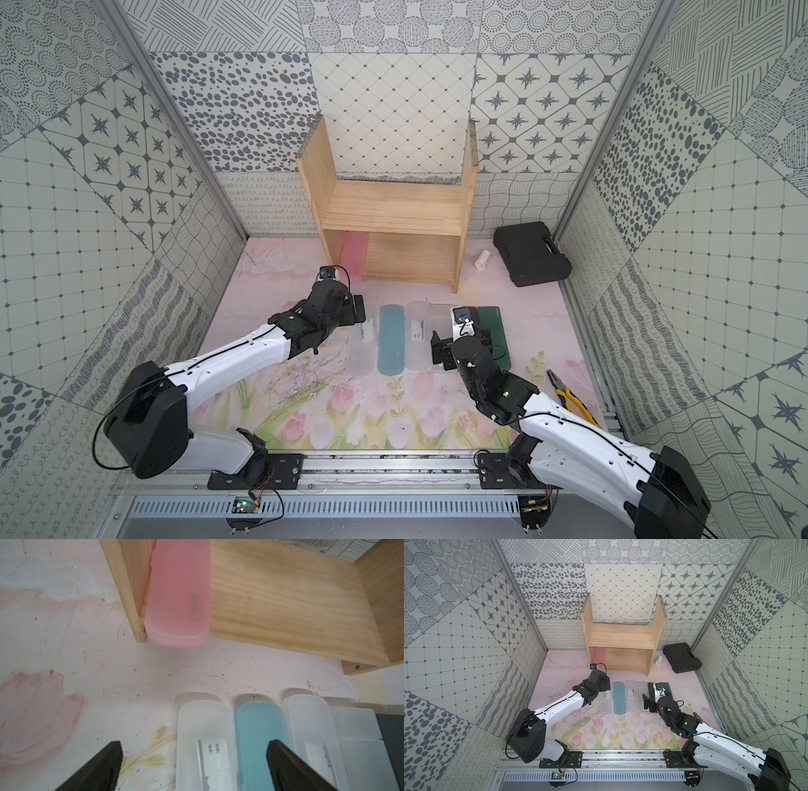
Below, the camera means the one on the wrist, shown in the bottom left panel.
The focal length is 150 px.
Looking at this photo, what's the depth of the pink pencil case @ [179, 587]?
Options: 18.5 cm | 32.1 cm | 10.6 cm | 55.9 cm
18.5 cm
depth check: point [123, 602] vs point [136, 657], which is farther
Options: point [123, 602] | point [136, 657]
point [136, 657]
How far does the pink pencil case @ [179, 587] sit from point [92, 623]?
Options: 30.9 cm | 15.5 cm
15.5 cm
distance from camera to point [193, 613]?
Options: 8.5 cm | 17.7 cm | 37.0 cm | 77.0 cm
17.7 cm
